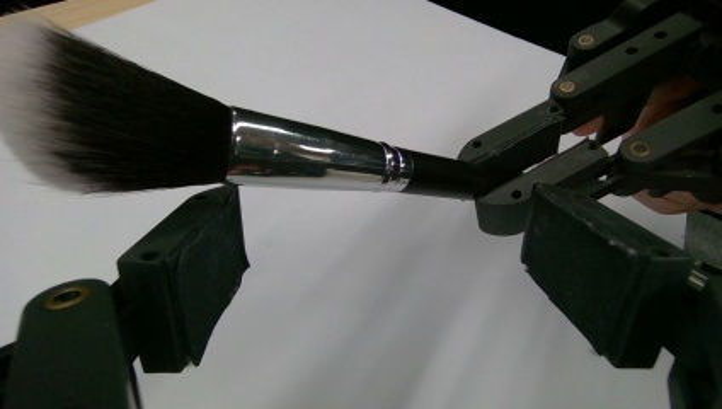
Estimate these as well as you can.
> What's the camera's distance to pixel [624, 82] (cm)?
12.3 centimeters
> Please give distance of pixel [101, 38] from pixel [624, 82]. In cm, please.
38.0 centimeters
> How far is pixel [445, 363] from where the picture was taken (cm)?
18.5 centimeters
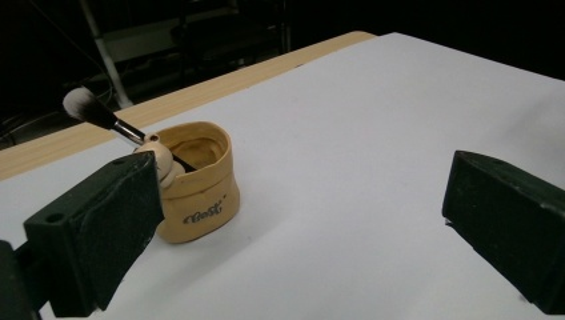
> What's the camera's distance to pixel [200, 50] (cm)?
116.9 centimeters
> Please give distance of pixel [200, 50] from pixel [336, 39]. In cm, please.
70.2 centimeters
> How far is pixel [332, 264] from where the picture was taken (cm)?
23.6 centimeters
